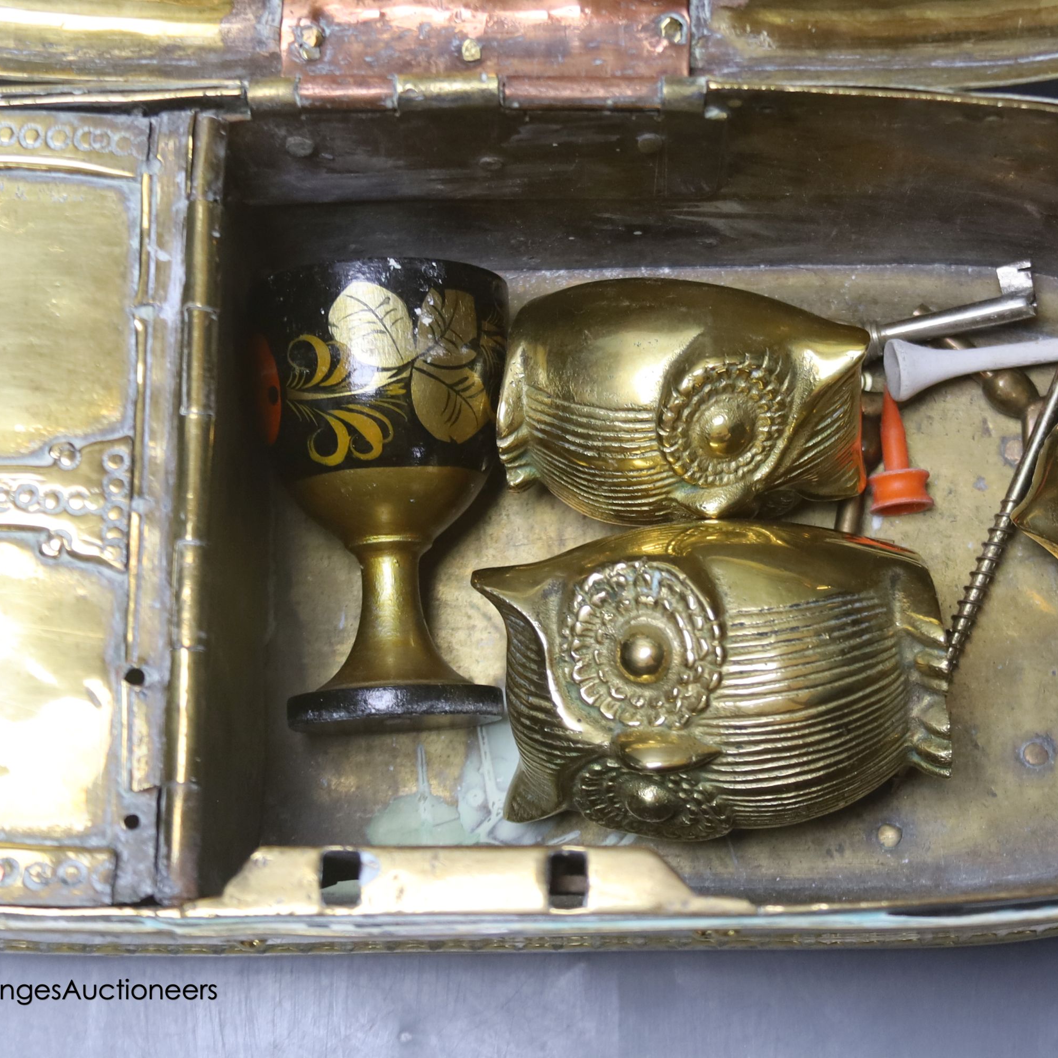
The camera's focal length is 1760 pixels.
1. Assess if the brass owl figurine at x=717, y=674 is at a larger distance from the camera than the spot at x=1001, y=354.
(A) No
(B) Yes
(A)
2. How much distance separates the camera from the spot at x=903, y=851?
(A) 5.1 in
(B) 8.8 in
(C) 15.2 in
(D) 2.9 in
(C)
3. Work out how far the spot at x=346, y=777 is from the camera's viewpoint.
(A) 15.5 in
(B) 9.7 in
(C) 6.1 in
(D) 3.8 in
(A)
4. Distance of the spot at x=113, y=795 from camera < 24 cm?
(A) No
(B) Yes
(A)
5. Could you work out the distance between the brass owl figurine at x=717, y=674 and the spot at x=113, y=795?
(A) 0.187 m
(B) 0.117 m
(B)
